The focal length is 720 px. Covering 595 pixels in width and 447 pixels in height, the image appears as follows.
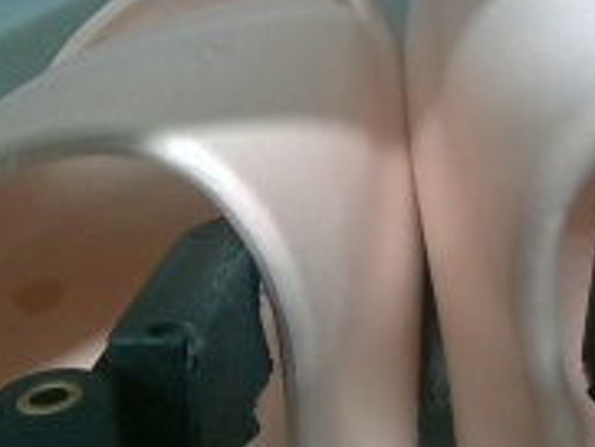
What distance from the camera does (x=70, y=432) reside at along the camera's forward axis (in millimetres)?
67

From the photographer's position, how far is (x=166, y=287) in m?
0.09

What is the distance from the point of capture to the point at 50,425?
6.8 centimetres

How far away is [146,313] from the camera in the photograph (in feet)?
0.26

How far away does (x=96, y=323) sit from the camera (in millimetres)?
169

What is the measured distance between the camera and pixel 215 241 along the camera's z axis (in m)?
0.10
